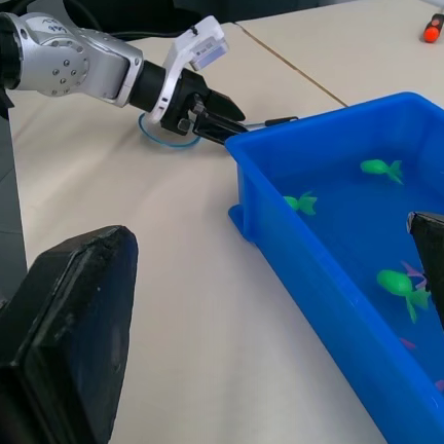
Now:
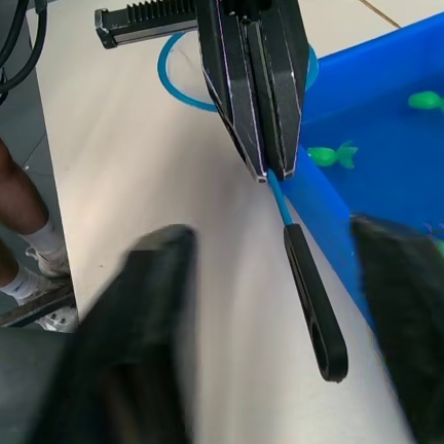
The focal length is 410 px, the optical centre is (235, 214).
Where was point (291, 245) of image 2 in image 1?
moved
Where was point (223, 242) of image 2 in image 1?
[189, 282]
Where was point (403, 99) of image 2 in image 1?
[356, 164]
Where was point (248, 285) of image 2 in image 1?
[213, 323]
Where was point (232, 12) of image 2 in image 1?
moved
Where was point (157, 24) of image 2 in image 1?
moved
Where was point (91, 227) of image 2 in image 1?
hidden
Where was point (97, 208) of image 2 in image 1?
hidden
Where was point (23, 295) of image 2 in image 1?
out of view
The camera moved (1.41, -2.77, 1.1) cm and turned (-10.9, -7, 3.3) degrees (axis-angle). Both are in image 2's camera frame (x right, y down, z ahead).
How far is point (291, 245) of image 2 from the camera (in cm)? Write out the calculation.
Match in image 1: it moved, so can't triangulate
Depth by eye: about 11.1 cm
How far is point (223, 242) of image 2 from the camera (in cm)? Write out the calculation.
Match in image 1: (189, 282)
Lens distortion: small
Corrected for the turn = (189, 282) rotated by (10.9, 7, -3.3) degrees = (241, 204)
Parallax in y = 204 - 242 = -38 px
Pixels from centre = 204 - 214 = -10 px
Depth = (focal length * move down - pixels from centre * move ahead) / parallax = (410 * (-2.77) - (-10) * 1.1) / (-38) = (-1135.7 - (-11)) / (-38) = -1124.7 / (-38) = 29.6 cm
